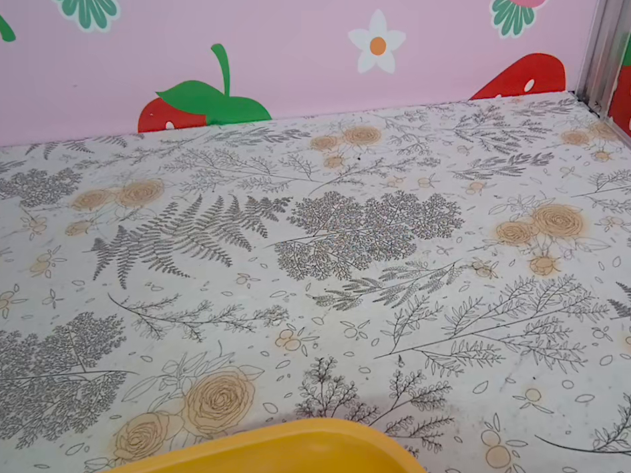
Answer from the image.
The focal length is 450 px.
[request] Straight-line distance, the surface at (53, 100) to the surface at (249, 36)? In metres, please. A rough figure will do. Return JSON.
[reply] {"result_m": 0.22}
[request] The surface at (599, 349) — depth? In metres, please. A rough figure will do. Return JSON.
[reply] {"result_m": 0.25}
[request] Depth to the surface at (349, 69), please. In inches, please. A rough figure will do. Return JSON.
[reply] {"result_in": 21}
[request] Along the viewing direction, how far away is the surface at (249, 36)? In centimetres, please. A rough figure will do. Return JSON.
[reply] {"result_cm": 52}
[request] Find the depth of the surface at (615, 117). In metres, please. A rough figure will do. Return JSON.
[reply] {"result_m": 0.52}
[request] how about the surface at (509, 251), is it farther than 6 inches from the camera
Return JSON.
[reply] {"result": true}
